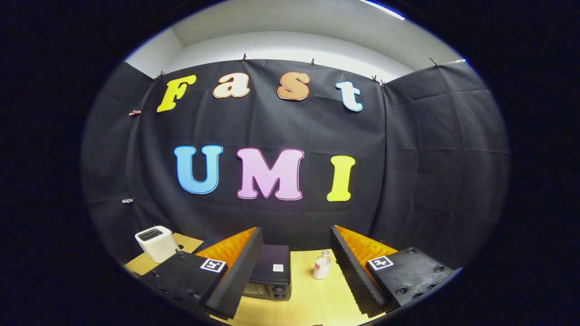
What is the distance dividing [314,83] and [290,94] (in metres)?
0.204

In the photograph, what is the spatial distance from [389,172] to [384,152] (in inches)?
7.37

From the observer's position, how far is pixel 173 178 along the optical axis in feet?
2.446

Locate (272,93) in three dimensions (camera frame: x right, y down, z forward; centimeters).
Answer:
(-14.1, -55.3, 81.9)

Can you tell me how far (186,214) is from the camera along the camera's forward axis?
2.502 ft

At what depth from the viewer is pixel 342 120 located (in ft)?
2.959

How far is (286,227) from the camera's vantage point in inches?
33.90

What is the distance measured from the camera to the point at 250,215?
831 millimetres

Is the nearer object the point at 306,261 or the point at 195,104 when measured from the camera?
the point at 306,261

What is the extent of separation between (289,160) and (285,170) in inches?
2.64

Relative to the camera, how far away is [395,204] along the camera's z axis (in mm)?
812

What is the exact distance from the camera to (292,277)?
45.9 cm

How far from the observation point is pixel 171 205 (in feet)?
2.424

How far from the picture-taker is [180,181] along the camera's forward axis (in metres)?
0.751

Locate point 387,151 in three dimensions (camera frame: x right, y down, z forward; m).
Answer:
(0.668, -0.145, 0.913)

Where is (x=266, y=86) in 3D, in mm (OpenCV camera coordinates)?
(-182, -616, 810)

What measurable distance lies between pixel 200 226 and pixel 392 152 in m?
1.443

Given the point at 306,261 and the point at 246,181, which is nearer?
the point at 306,261

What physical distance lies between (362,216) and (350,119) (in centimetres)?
78.6

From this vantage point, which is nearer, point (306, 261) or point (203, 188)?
point (306, 261)

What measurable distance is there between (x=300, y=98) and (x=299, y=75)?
0.757ft
